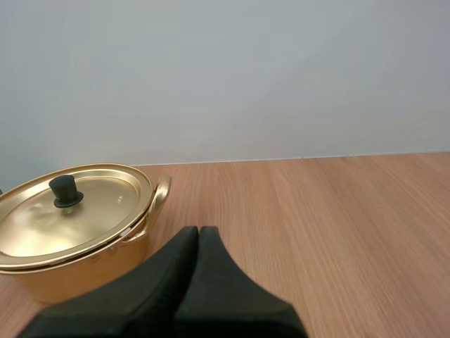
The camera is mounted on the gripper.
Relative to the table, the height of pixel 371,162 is 0.0 cm.
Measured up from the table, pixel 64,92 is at 14.2 cm.
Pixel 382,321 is 0.0 cm above the table.
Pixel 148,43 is 20.7 cm above the table.
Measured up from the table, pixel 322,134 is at 4.4 cm.
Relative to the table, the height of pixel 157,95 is 12.7 cm.
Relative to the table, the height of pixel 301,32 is 20.9 cm.
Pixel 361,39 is 19.5 cm above the table.
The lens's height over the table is 23.2 cm.
